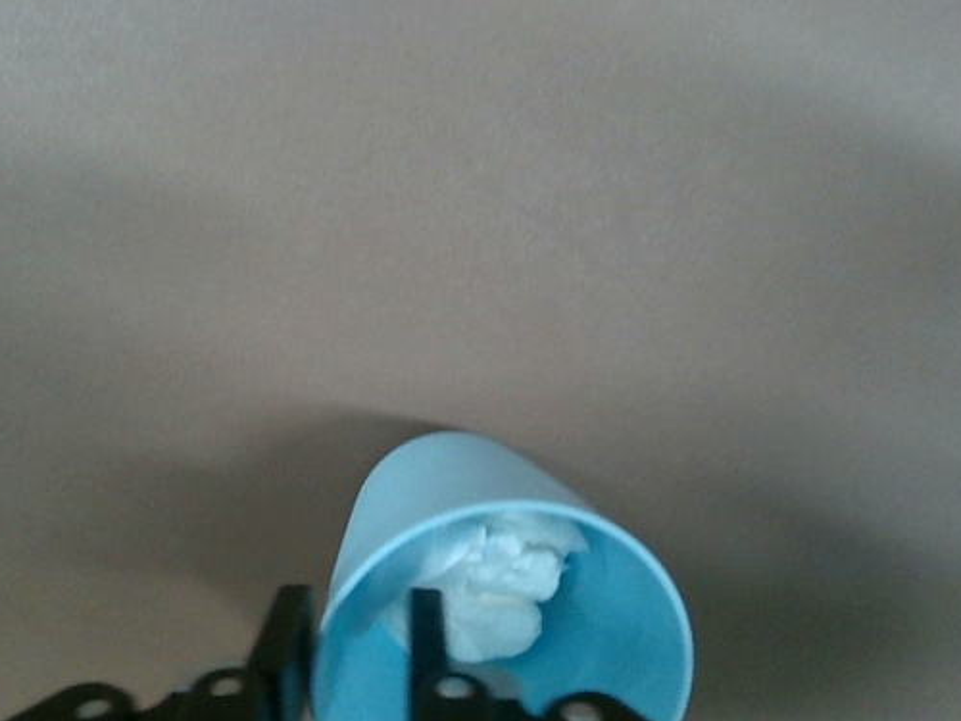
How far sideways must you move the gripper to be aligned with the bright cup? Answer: Roughly 2.3 in right for the bright cup.
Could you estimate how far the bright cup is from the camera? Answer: Around 6.8 in.
